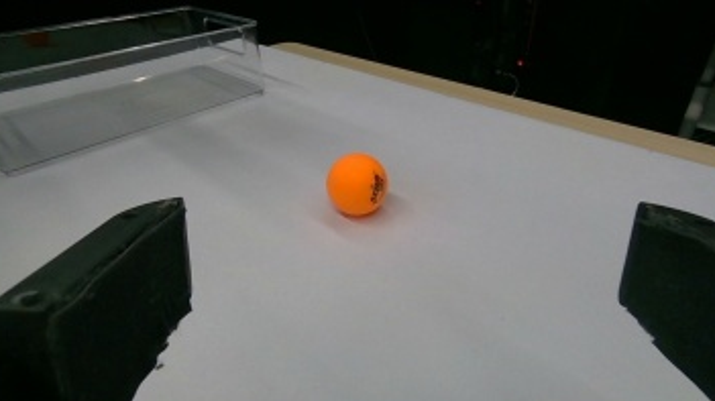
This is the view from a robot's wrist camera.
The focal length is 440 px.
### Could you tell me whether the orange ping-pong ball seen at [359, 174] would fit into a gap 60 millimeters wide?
Yes.

